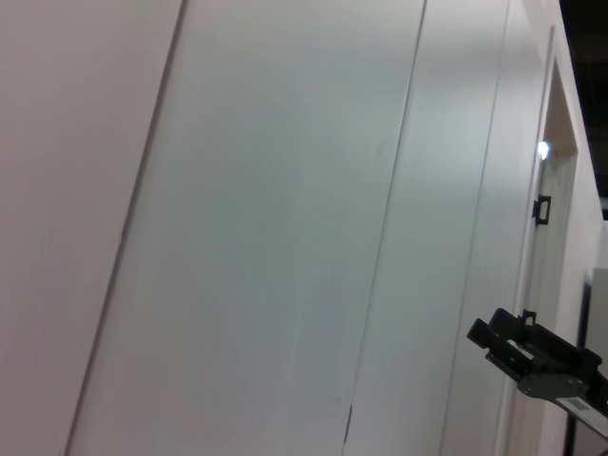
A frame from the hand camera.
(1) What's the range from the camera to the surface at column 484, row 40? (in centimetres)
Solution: The distance from the camera to the surface at column 484, row 40 is 87.6cm.
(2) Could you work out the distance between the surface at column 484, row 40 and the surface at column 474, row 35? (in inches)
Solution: Taking depth into account, the surface at column 484, row 40 and the surface at column 474, row 35 are 1.8in apart.
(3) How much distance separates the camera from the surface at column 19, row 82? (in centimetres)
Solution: The camera is separated from the surface at column 19, row 82 by 30.4cm.
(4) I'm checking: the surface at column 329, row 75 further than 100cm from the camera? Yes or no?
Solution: no
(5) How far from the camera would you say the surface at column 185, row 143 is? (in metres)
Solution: The depth of the surface at column 185, row 143 is 0.397m.
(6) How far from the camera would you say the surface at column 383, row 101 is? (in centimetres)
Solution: The camera is separated from the surface at column 383, row 101 by 62.3cm.
